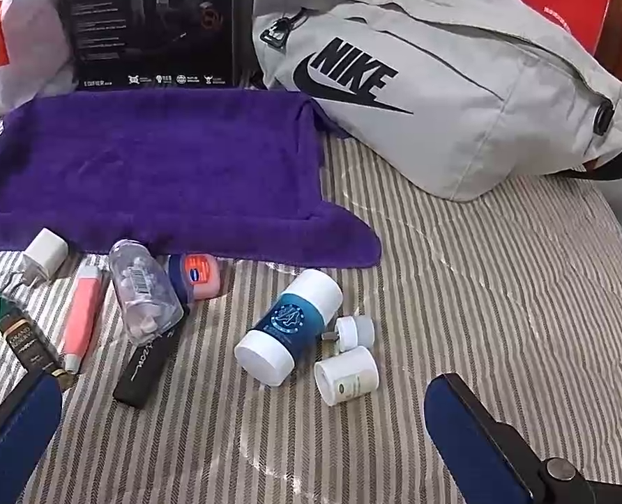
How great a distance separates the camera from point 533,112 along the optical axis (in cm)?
30.7

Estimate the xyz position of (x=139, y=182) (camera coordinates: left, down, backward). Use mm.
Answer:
(157, -66, -372)

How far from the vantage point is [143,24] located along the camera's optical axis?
16.85 inches

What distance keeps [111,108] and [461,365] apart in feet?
1.418

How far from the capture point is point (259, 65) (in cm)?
48.4

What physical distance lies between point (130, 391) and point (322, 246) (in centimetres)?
16.9

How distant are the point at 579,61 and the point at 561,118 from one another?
5.3 centimetres

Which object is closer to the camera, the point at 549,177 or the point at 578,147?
the point at 578,147

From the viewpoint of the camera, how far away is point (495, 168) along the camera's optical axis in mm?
368

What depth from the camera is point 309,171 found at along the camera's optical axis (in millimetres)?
358

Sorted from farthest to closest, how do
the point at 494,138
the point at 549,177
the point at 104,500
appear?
the point at 549,177, the point at 494,138, the point at 104,500

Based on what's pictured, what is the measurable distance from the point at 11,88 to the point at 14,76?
0.018 meters

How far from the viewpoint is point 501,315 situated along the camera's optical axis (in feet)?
1.043

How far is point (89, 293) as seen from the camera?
27.7 centimetres

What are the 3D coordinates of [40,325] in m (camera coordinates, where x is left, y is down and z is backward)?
(0.195, 0.055, -0.265)

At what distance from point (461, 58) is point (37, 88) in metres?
0.490

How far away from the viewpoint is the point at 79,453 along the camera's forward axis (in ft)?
0.688

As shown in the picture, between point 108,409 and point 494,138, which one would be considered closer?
point 108,409

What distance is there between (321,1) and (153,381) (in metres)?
0.399

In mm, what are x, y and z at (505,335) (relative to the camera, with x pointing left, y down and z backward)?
(-153, 64, -305)

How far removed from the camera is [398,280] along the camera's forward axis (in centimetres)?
33.0

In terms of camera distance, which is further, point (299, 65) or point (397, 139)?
point (299, 65)

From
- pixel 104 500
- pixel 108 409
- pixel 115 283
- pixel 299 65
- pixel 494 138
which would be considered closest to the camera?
pixel 104 500
